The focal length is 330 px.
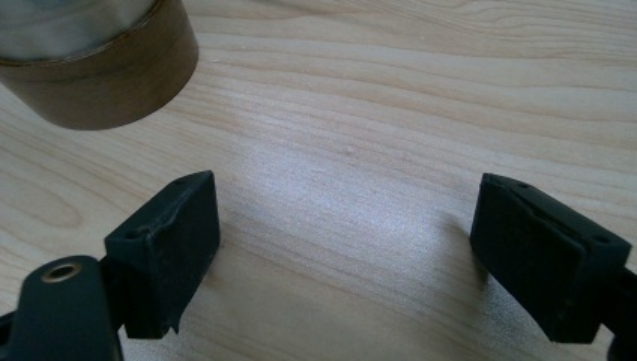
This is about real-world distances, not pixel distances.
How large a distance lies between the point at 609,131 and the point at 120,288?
16.2 cm

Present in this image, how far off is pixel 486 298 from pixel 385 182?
0.04 m

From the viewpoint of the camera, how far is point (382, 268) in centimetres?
9.8

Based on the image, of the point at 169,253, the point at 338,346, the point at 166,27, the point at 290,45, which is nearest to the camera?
the point at 169,253

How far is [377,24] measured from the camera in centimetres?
14.7

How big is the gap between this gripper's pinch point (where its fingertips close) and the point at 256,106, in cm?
5.1

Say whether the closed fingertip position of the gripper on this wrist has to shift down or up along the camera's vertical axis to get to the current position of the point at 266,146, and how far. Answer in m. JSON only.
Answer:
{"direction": "up", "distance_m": 0.021}

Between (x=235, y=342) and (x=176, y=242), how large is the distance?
38 millimetres

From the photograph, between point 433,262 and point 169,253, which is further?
point 433,262

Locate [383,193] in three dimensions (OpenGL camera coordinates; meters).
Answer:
(0.022, -0.004, -0.109)

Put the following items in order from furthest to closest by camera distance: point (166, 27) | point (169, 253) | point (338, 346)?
1. point (166, 27)
2. point (338, 346)
3. point (169, 253)

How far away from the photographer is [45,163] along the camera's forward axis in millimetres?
114

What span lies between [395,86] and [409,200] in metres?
0.05

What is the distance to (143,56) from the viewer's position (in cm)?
10.8

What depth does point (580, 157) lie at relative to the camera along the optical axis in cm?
11.5

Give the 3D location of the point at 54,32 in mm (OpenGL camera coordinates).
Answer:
(-72, 41, -89)

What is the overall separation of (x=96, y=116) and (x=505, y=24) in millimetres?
174

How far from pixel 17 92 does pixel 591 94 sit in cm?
21.0

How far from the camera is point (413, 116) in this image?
0.405 feet

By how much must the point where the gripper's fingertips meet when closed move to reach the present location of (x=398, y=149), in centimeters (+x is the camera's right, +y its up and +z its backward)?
(2.0, 2.0, -0.4)

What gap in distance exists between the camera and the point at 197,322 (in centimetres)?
9.1

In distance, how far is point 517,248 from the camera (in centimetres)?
7.4

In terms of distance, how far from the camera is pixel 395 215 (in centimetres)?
10.5

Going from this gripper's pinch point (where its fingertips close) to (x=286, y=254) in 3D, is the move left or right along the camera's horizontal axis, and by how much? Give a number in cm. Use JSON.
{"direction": "left", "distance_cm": 1.8}

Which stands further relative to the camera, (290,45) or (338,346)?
(290,45)

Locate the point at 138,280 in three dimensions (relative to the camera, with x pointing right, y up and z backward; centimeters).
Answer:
(-3.4, -1.9, -6.1)
